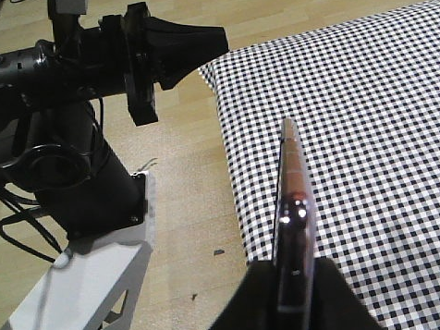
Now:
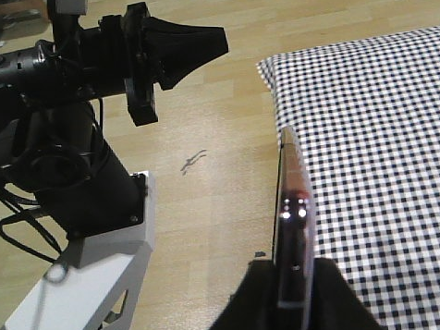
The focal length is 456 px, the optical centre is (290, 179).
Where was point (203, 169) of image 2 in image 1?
[155, 177]
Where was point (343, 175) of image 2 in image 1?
hidden
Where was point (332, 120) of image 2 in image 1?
[272, 111]
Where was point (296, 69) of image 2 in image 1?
[234, 67]
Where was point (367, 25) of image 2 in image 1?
[304, 25]
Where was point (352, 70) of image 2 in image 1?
[288, 63]
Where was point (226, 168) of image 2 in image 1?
[178, 174]
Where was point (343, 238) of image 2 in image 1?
hidden
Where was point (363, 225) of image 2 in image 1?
hidden
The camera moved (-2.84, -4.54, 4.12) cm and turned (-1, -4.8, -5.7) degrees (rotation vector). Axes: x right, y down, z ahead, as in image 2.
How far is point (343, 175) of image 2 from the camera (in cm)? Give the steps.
Match in image 1: hidden, so can't triangulate
Estimated depth ≈ 89.3 cm
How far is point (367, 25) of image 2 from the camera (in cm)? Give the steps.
Match in image 1: (304, 25)
Lens distortion: small
With the camera's turn undone = (304, 25) rotated by (1, 4.8, 5.7) degrees = (358, 19)
Parallax in x = 358 − 367 = -9 px, too small to triangulate
Estimated depth ≈ 210.7 cm
